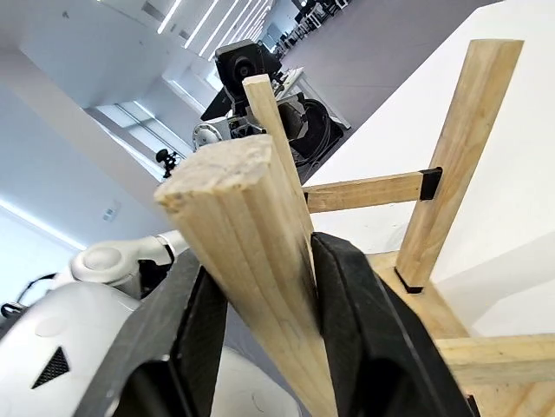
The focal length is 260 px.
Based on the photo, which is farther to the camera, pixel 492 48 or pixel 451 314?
pixel 451 314

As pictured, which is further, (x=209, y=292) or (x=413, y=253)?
(x=413, y=253)

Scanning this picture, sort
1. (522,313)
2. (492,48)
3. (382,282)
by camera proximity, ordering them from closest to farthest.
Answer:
(382,282), (492,48), (522,313)

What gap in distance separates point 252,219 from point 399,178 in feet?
0.574

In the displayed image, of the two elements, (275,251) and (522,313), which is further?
(522,313)

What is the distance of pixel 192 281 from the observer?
68mm

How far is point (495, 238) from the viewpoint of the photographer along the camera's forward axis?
27.5 cm

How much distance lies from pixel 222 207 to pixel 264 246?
0.047ft

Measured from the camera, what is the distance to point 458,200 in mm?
200

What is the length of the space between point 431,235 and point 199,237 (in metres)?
0.218

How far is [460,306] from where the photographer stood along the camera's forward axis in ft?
0.879

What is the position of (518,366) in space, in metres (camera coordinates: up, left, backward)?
(-0.070, -0.120, -0.128)

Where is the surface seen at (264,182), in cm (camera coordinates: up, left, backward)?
(1.0, 0.2, -6.1)

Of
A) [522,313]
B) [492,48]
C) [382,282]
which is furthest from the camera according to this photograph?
[522,313]

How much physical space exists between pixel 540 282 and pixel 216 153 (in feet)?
0.975

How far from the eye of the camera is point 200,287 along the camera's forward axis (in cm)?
6.6

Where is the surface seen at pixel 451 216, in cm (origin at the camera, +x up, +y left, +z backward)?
(0.6, -14.0, -21.0)

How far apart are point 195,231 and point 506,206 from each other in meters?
0.348

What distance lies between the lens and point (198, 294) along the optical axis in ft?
0.210

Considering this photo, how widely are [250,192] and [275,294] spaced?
0.032 m

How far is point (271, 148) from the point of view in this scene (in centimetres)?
7.5

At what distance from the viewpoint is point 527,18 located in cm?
42.1

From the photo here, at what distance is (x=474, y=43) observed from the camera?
15.5 cm
